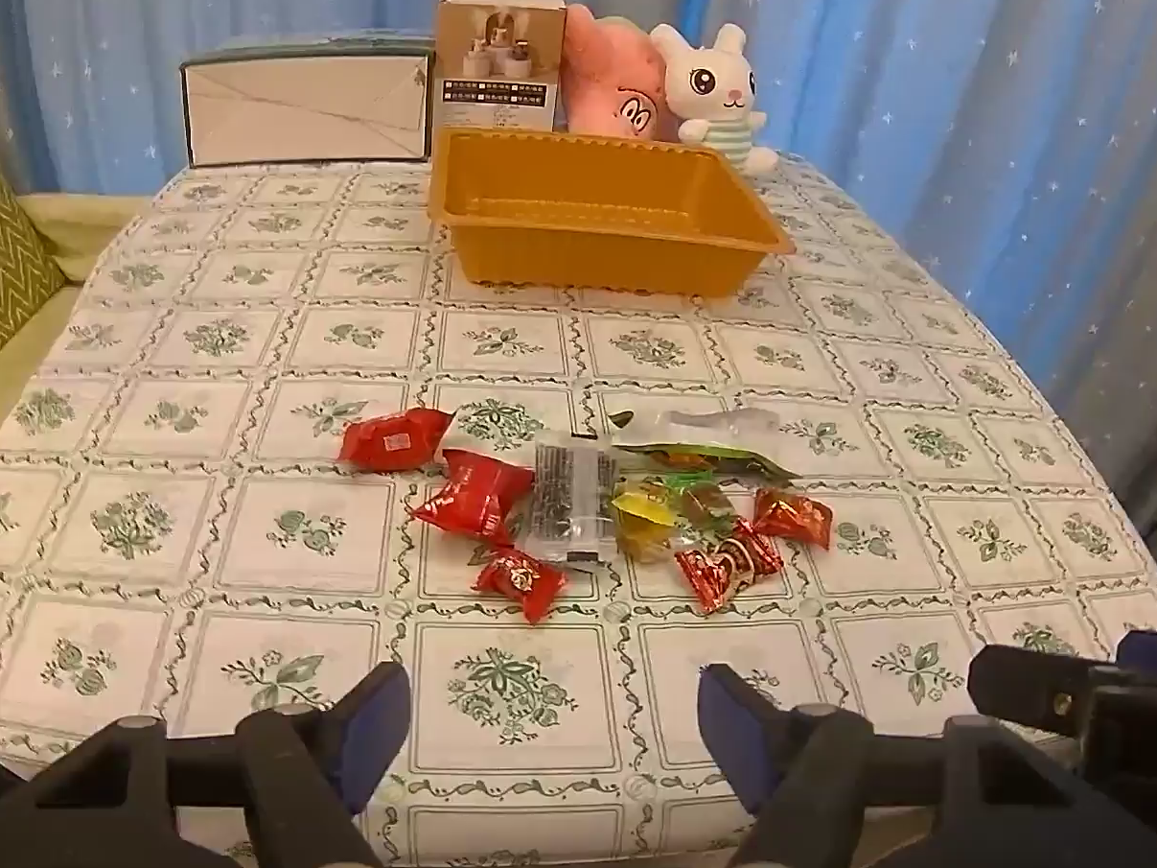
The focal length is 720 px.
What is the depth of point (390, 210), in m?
0.599
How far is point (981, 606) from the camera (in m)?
0.355
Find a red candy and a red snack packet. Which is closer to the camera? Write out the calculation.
Red candy: pixel (512, 574), depth ≈ 31.9 cm
Red snack packet: pixel (389, 444), depth ≈ 36.8 cm
Depths: 31.9 < 36.8
Closer to the camera: red candy
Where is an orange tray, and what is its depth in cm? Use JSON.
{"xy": [575, 236], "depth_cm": 48.0}
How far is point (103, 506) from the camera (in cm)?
33.7
